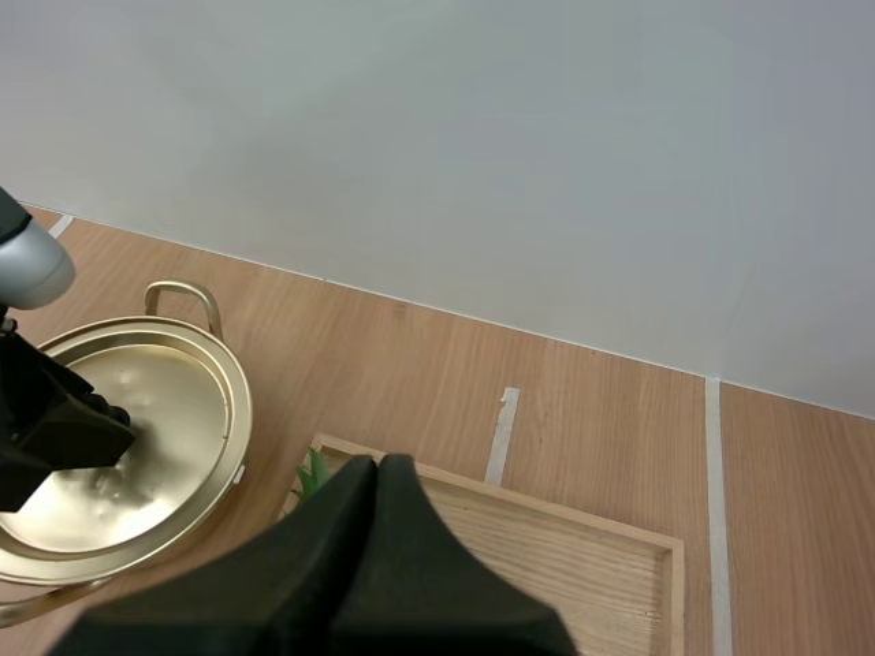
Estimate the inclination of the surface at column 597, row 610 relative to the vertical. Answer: 90°
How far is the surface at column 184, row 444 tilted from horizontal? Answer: 5°
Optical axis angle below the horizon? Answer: 55°
